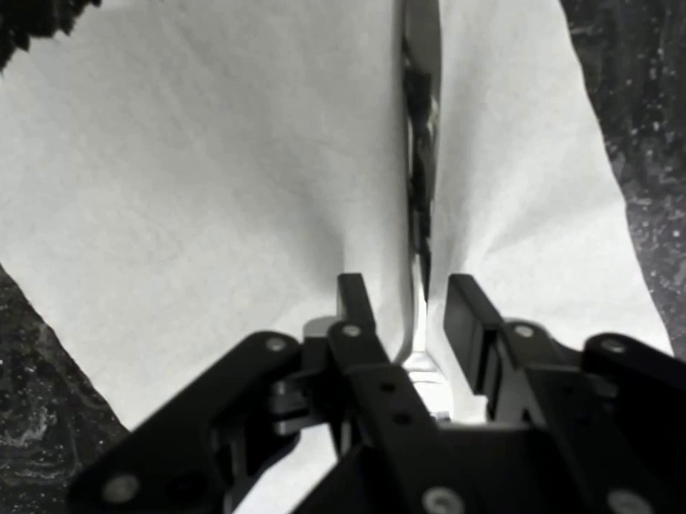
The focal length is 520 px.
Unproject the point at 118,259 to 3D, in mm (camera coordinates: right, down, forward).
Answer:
(-77, 1, 176)

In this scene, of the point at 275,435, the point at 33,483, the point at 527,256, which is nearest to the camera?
the point at 275,435

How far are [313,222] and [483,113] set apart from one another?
0.062 meters

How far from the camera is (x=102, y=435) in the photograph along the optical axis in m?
0.203

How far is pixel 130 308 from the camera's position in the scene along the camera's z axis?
0.599ft

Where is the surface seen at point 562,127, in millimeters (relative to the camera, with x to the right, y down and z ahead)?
(67, -40, 165)

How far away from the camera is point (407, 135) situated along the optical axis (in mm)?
163

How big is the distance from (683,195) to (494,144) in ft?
0.215

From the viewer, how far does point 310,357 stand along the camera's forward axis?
12.4 centimetres

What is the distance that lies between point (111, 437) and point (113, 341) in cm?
4.5

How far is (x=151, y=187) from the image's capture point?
0.168 metres

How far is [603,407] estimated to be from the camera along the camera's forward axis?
96mm

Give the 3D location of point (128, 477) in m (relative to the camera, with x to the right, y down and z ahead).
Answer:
(-0.033, 0.034, 0.080)

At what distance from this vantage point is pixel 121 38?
151 mm

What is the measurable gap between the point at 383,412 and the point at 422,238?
90 mm

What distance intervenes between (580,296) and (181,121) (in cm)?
14.5

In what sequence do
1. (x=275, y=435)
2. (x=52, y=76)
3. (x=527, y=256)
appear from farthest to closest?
(x=527, y=256) → (x=52, y=76) → (x=275, y=435)

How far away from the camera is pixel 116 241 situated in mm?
174

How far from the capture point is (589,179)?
0.563 feet

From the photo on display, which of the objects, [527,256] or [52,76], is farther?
[527,256]

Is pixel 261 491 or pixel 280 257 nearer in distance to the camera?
pixel 280 257

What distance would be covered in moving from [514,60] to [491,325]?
0.078 metres

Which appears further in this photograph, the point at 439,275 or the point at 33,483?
the point at 33,483
